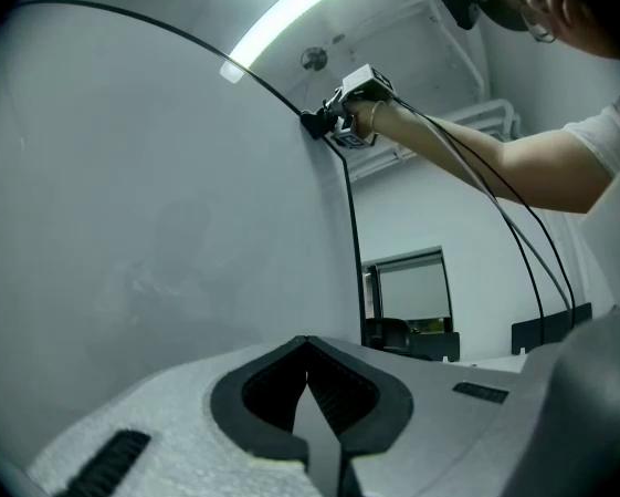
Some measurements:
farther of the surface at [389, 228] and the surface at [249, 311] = surface at [389, 228]
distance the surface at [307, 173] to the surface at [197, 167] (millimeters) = 195
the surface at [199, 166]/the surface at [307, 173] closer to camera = surface at [199, 166]
